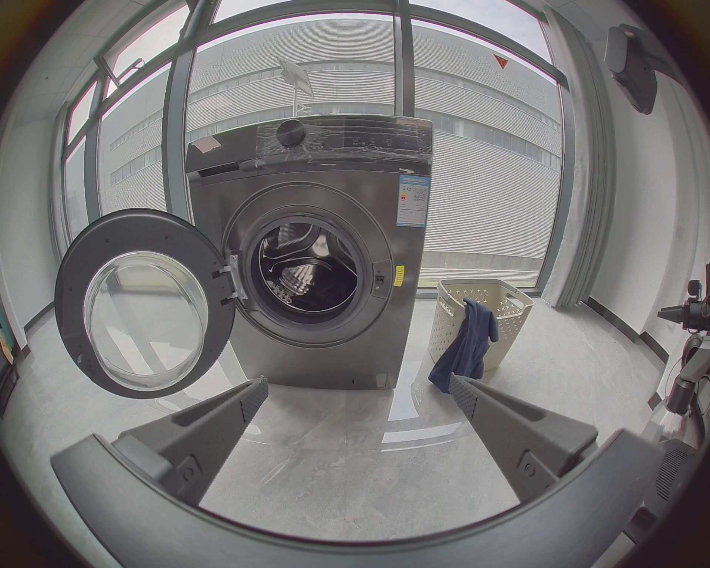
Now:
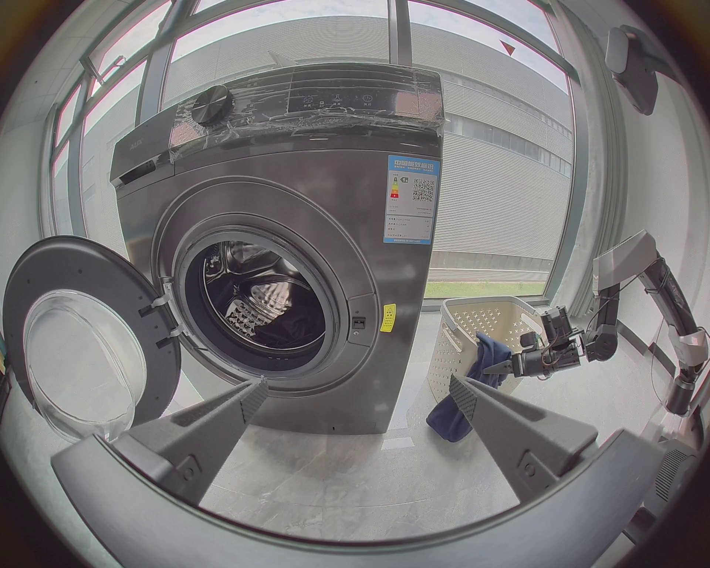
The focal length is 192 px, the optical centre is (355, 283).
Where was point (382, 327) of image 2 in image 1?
[394, 283]
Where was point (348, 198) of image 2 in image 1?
[376, 199]
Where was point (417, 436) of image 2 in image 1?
[421, 392]
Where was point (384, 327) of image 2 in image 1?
[396, 282]
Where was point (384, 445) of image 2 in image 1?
[395, 397]
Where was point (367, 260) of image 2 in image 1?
[386, 237]
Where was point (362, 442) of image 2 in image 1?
[376, 395]
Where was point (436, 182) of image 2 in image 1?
[427, 190]
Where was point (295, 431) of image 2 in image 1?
[319, 389]
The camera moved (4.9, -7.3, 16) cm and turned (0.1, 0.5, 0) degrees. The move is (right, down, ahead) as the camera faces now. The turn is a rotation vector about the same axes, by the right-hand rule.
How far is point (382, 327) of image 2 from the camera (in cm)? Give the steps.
Match in image 1: (394, 283)
Lens distortion: small
Without the rotation = (394, 283) rotated by (-0.1, -0.5, 0) degrees = (392, 283)
Shift in y = 283 - 327 = -44 px
Pixels from centre = 283 - 283 = 0 px
Depth = (focal length × move down - pixels from centre × move ahead) / shift = (192 × (-7.3) - 0 × 16) / (-44) = (-1401.6 - 0) / (-44) = -1401.6 / (-44) = 31.9 cm
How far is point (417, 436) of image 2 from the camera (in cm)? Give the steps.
Match in image 1: (421, 392)
Lens distortion: too large to triangulate
Estimated depth ≈ 50.3 cm
